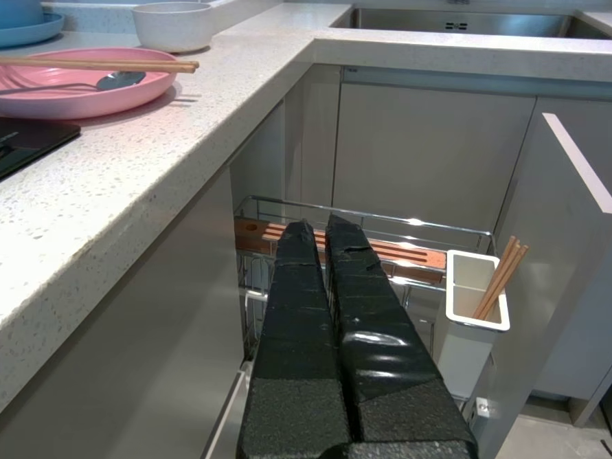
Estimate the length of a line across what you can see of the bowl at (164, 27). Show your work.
Real size ~ 10.6 cm
Edge pixels: (136, 29), (212, 24)
Apparent size = sqrt((212 - 136)**2 + (29 - 24)**2) = 76 px
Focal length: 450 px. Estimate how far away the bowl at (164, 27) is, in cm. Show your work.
Depth = focal length * real size / apparent size = 450 * 10.6 / 76 = 62.8 cm
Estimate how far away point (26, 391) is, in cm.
23.7
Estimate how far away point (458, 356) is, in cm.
61.6
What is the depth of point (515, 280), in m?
0.647
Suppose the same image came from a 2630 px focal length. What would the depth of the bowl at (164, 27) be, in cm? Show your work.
Depth = focal length * real size / apparent size = 2630 * 10.6 / 76 = 366.8 cm
